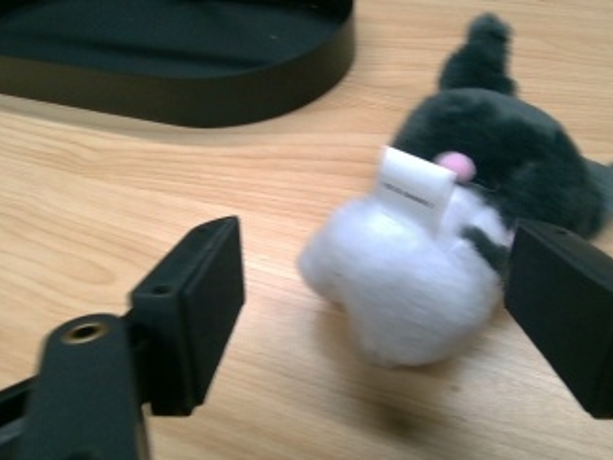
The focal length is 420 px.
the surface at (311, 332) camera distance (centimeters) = 15
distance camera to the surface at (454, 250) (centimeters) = 11
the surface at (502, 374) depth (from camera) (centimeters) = 13
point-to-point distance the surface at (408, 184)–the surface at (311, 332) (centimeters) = 7
